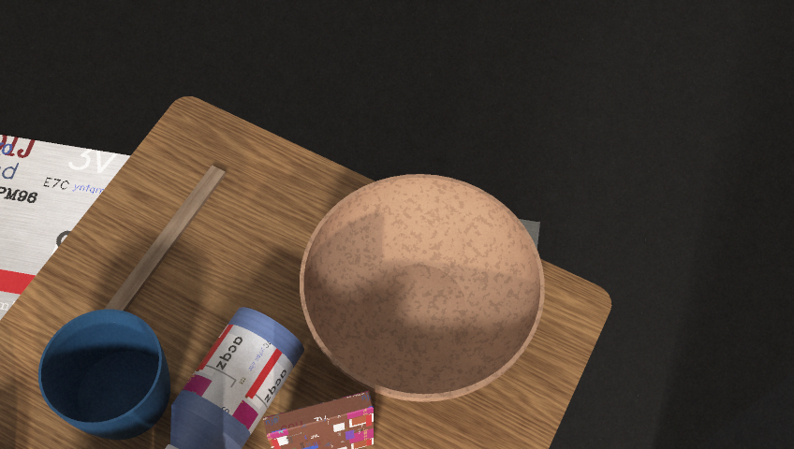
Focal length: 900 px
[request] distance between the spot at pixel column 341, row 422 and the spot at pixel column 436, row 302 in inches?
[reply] 6.0 inches
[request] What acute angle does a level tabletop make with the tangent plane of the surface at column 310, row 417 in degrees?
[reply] 2 deg
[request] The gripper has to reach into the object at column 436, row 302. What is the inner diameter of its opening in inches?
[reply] 6.6 inches
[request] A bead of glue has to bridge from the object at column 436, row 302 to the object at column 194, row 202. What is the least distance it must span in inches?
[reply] 4.5 inches
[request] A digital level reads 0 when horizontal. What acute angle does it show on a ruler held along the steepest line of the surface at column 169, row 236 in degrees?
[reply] 1 deg
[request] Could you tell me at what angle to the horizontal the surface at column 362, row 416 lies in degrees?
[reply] 90 deg
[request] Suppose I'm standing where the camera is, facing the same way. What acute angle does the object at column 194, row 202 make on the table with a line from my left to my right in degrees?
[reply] 62 deg
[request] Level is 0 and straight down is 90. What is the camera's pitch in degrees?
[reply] 62 deg
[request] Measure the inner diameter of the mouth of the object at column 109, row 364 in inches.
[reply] 3.0 inches
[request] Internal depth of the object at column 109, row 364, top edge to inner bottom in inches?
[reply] 2.4 inches
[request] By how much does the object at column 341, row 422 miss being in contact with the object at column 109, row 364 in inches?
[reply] 3.2 inches
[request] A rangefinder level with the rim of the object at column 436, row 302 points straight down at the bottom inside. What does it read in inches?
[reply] 2.0 inches
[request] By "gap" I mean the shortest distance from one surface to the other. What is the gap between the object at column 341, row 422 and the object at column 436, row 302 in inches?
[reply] 0.5 inches
